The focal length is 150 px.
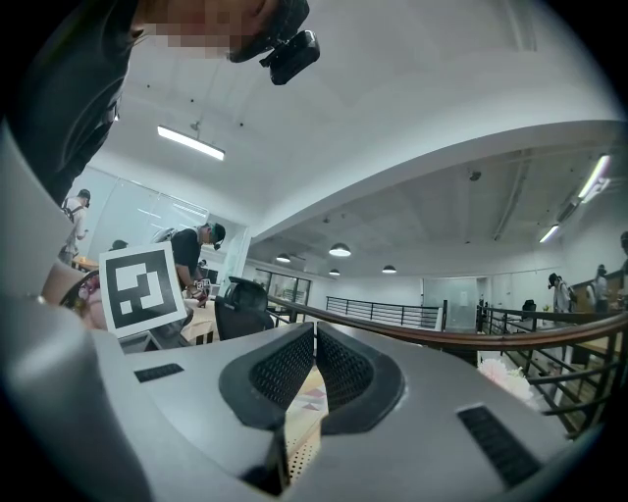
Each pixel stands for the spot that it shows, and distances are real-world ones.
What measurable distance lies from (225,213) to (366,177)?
3150mm

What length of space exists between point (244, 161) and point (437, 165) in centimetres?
361.7

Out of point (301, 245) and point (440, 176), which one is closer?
point (440, 176)

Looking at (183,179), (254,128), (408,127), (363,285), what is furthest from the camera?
(363,285)

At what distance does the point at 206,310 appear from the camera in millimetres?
1290

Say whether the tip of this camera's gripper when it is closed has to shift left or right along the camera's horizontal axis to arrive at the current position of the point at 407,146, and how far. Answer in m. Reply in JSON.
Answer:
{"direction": "right", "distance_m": 0.786}

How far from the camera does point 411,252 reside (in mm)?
5328

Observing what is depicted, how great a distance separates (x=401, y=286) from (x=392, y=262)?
1163 mm

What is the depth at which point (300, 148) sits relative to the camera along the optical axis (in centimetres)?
264.0

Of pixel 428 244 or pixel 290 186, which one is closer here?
pixel 290 186

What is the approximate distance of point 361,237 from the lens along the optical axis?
5.331 m

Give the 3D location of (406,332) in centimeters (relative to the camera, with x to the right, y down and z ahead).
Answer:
(56.0, 50.2, 73.8)

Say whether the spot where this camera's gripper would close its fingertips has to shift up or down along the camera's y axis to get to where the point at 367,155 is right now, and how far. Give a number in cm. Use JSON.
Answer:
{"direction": "up", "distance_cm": 99.5}

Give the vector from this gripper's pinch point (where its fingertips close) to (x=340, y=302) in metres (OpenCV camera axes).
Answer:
(1.454, 2.732, 7.371)

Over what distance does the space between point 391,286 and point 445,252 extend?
2.692 meters

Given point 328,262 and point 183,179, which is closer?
point 183,179

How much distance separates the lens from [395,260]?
571.2 centimetres

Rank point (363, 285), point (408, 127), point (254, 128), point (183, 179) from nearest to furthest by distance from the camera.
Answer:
point (408, 127) → point (254, 128) → point (183, 179) → point (363, 285)

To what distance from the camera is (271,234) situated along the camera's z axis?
9.994 ft

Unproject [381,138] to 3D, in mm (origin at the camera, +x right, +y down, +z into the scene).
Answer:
(679, -1111, 1211)

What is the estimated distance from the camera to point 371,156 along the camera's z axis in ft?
4.112

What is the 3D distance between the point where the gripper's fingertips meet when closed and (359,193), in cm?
154.5

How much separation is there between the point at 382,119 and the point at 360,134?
1.024 ft

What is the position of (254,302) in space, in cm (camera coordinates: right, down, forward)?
(-33.1, 29.9, 78.0)

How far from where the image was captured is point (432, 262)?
474.2cm

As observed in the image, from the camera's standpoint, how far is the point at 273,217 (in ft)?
9.038

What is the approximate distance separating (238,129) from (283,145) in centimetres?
94.8
